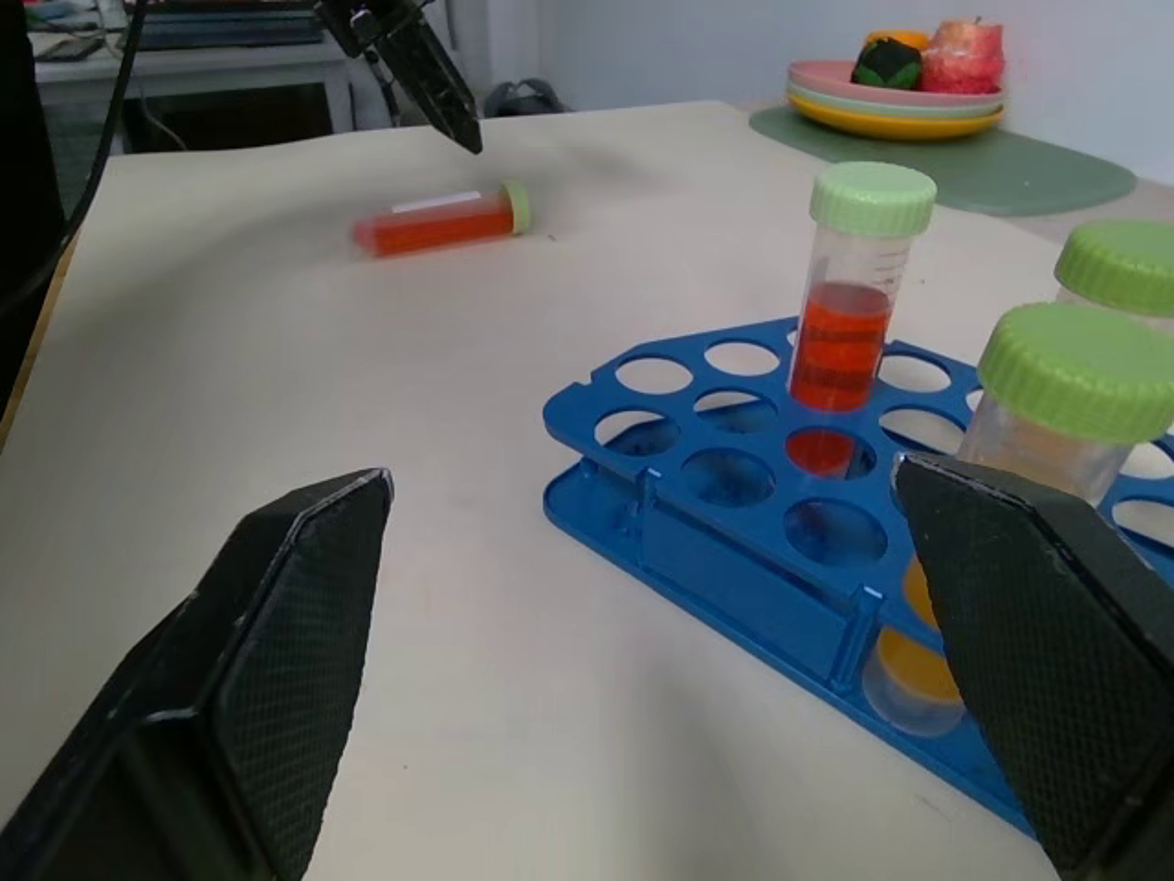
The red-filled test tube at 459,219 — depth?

Somewhere near 0.459 m.

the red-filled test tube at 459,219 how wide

roughly 0.032 m

